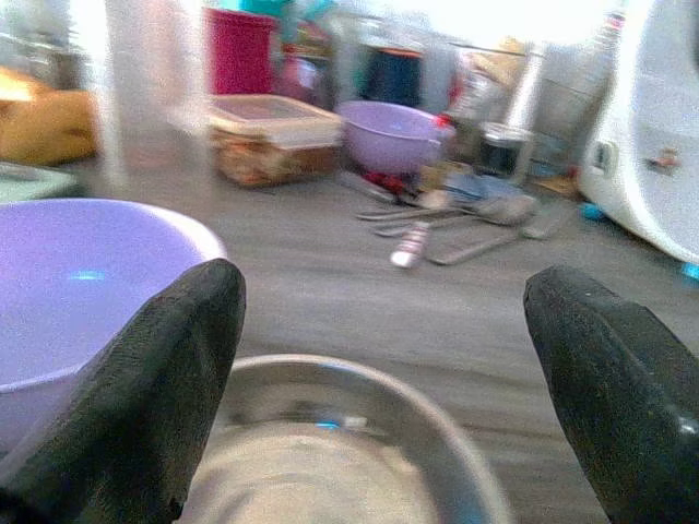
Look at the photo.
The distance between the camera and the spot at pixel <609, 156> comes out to 42.1 centimeters.
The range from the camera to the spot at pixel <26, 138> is 40.4 centimeters.
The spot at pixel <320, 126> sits 43.7 centimeters from the camera.
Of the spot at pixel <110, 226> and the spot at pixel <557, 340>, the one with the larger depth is the spot at pixel <110, 226>.
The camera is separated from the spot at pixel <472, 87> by 57.3 centimeters.
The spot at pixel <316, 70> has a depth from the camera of 60.8 centimeters.
